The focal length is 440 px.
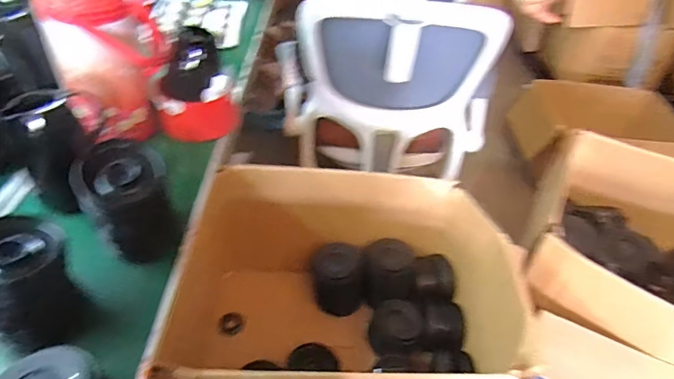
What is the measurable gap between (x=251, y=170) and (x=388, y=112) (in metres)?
0.442

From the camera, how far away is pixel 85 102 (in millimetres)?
900

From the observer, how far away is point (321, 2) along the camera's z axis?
1056 mm

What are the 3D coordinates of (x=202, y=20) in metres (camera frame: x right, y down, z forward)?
(-0.466, -0.585, 1.528)

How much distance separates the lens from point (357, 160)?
1.410 meters

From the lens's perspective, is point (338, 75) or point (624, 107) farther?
point (624, 107)

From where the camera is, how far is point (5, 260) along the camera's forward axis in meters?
0.582

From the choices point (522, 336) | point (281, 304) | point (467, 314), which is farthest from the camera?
point (281, 304)

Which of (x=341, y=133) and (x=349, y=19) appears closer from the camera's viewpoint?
(x=349, y=19)

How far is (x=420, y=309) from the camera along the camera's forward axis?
1107mm

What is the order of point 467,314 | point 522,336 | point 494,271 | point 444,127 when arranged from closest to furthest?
point 522,336
point 494,271
point 467,314
point 444,127

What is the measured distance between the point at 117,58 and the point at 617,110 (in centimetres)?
212.7

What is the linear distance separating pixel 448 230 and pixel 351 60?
0.508 m

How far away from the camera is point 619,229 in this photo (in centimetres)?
126.7

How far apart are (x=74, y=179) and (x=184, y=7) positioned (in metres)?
1.099

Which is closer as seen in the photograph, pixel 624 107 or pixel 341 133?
pixel 341 133

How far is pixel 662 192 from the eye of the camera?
4.334ft

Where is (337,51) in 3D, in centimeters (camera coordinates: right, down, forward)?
(0.0, -36.1, 115.4)

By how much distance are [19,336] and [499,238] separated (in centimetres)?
84.3

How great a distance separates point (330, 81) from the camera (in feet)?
4.104

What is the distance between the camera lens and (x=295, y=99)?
1391mm

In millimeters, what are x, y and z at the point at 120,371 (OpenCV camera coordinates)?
(-311, 263, 637)

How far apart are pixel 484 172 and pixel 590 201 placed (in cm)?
91.3
